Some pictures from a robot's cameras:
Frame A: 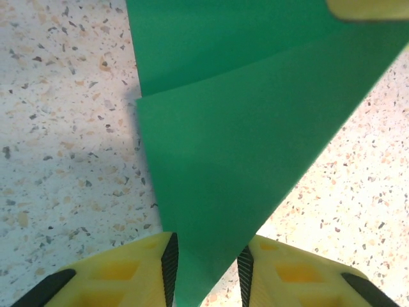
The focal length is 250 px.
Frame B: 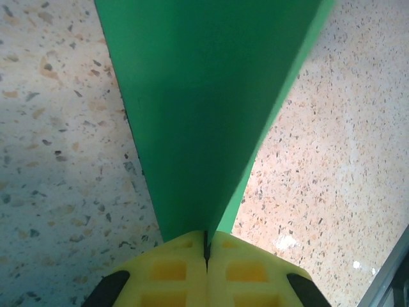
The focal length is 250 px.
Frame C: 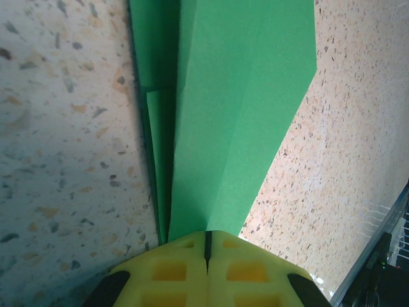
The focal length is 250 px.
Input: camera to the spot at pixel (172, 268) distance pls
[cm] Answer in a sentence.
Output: The range from the camera to the spot at pixel (172, 268) is 7.1 centimeters.
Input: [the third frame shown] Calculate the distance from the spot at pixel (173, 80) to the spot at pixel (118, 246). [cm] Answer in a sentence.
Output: As the crow flies, the spot at pixel (173, 80) to the spot at pixel (118, 246) is 5.0 centimeters.
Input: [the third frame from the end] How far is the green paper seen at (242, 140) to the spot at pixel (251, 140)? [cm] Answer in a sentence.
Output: The distance from the green paper seen at (242, 140) to the spot at pixel (251, 140) is 0.3 centimeters.
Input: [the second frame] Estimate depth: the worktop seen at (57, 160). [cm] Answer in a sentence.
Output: The estimated depth of the worktop seen at (57, 160) from the camera is 7.4 centimeters.
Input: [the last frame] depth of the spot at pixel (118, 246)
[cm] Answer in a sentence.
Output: Measured from the camera, the spot at pixel (118, 246) is 7.0 centimeters away.
